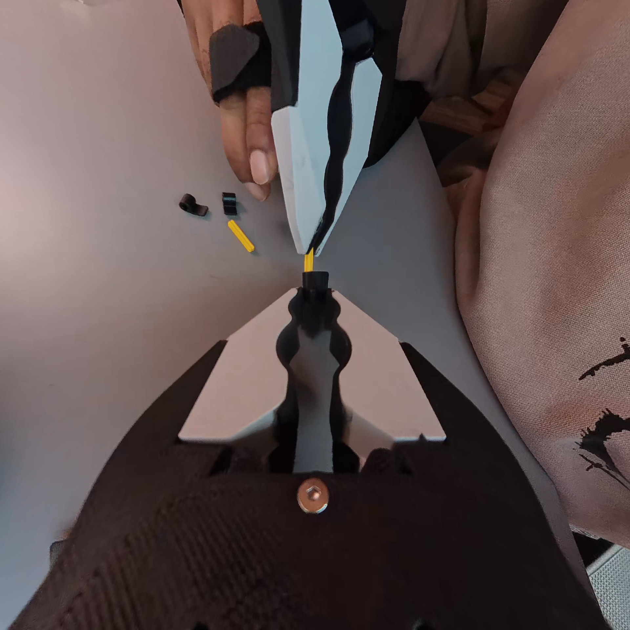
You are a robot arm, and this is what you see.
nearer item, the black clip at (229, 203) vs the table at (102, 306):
the table
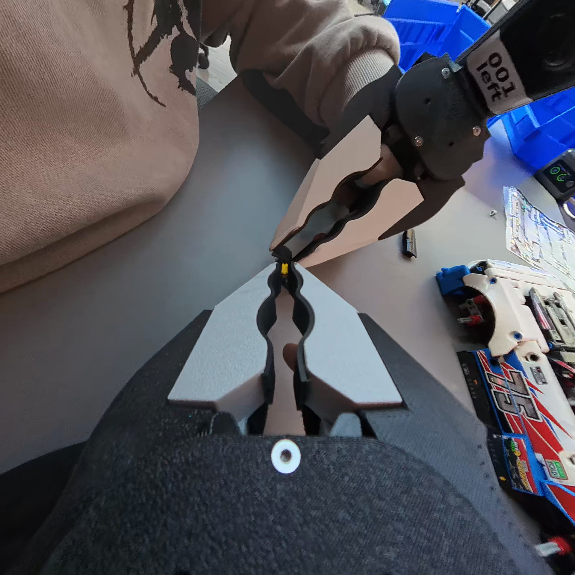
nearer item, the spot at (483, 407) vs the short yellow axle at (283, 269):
the short yellow axle at (283, 269)
